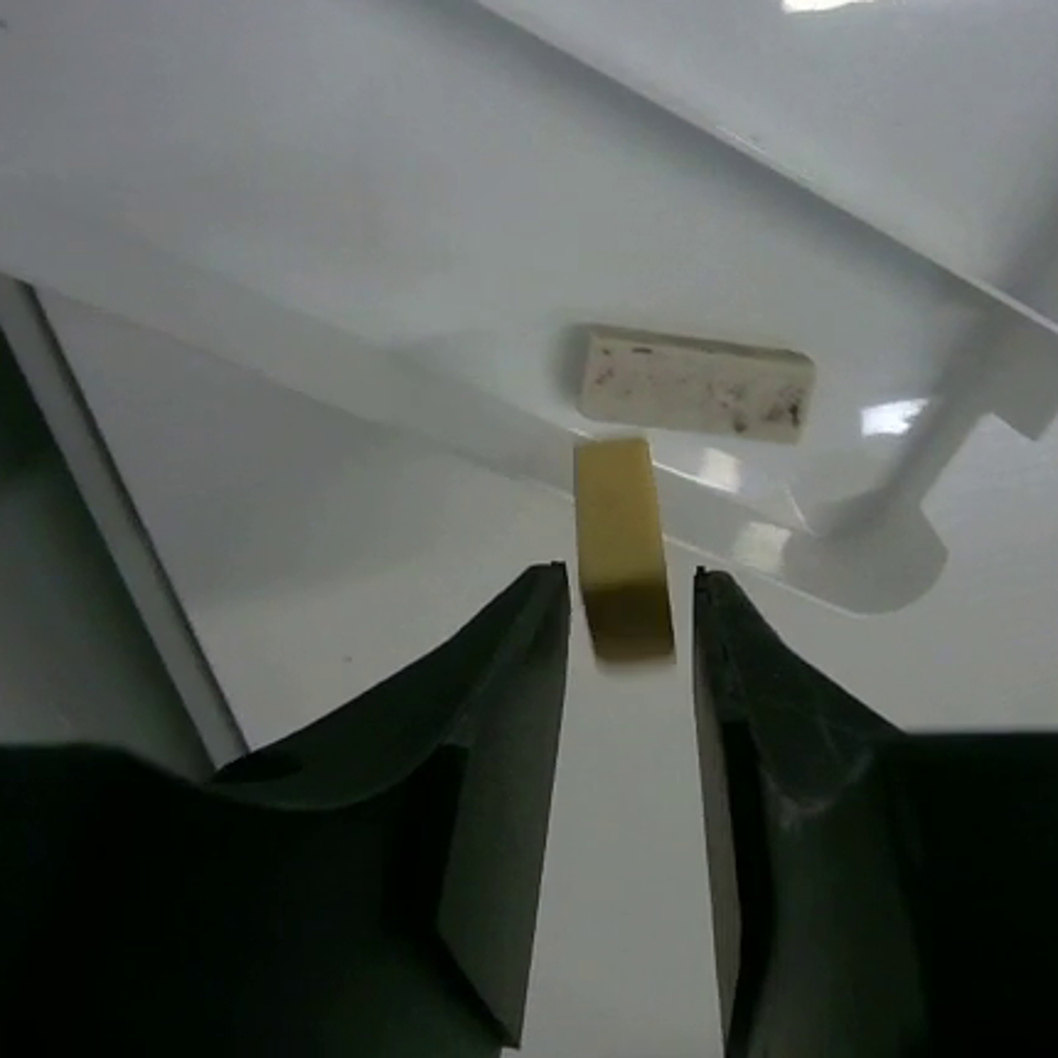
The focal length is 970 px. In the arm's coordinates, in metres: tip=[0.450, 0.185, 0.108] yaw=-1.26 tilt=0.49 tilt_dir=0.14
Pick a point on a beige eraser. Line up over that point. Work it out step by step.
Beige eraser: pixel (621, 554)
Spot straight below the gripper: (622, 589)
Offset right in the picture ≈ -0.001 m
Offset up in the picture ≈ 0.009 m
Picture right, in the arm's axes = (cos(yaw), sin(yaw)) = (cos(-1.26), sin(-1.26)) = (0.306, -0.952)
Picture up, in the arm's axes = (-sin(yaw), cos(yaw)) = (0.952, 0.306)
Move = offset right * picture right + offset up * picture up = -0.001 * (0.306, -0.952) + 0.009 * (0.952, 0.306) = (0.008, 0.004) m
New position = tip + move = (0.450, 0.185) + (0.008, 0.004) = (0.458, 0.189) m
Length of the move = sqrt(0.008^2 + 0.004^2) = 0.009 m
Lined up before the move (within 0.02 m)? 0.009 < 0.02, so yes
